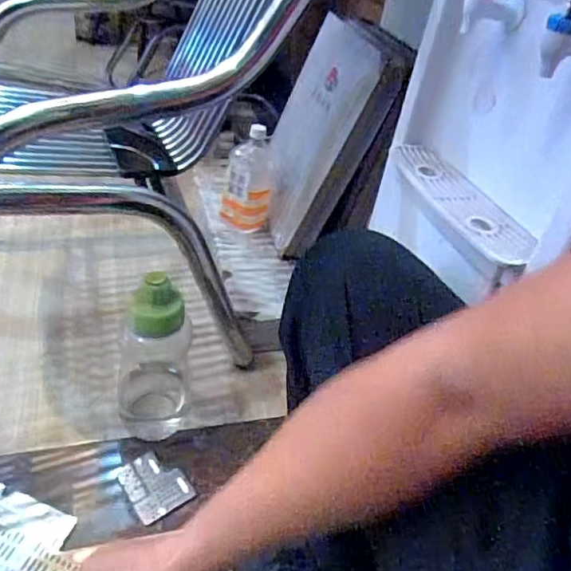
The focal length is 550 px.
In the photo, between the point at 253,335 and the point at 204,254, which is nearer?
the point at 204,254

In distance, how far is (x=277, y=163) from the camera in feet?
3.667

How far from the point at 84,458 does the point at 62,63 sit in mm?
2168

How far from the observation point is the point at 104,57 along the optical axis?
94.09 inches

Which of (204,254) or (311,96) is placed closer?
(204,254)

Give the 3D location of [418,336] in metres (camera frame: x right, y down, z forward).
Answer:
(0.084, 0.031, 0.360)

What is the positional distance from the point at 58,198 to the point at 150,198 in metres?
0.110

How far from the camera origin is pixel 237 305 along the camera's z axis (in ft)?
3.210

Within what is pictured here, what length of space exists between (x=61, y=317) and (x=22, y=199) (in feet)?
1.473

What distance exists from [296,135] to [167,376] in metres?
0.555

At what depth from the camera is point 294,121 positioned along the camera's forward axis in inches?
44.70

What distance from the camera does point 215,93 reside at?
0.569 m

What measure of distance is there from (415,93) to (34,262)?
821mm

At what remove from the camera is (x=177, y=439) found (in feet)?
2.793

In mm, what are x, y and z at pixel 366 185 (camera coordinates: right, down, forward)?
(159, -199, 1079)

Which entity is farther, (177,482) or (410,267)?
(177,482)

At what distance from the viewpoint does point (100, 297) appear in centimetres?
106.4

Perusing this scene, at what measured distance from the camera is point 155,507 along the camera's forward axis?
76.2 cm

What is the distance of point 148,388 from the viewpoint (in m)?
0.868

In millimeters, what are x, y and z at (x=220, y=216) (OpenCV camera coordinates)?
(-142, -152, 1180)

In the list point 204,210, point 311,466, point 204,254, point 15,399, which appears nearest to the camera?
point 311,466

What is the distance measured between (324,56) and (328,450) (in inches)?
37.05

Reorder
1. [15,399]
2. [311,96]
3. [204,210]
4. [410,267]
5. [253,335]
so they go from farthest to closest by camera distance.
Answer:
[204,210]
[311,96]
[253,335]
[15,399]
[410,267]
